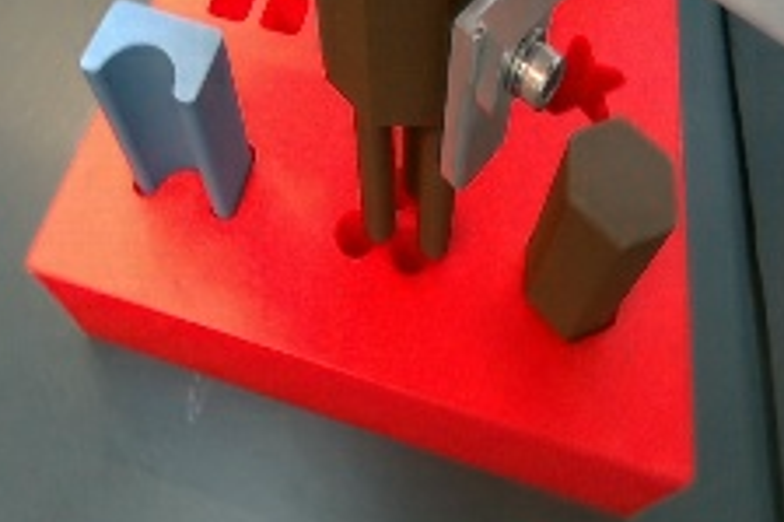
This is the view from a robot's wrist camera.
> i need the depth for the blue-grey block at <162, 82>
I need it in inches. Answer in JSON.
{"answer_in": 7.0}
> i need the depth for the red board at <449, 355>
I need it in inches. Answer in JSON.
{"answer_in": 7.2}
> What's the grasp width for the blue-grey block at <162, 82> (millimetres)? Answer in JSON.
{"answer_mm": 42}
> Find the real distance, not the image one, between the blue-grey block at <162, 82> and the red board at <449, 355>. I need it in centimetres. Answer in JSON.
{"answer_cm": 11.6}
